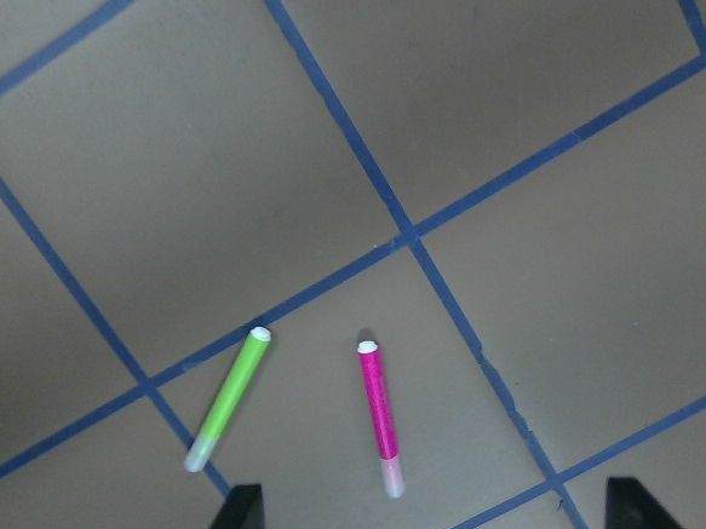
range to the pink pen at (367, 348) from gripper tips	266 mm.
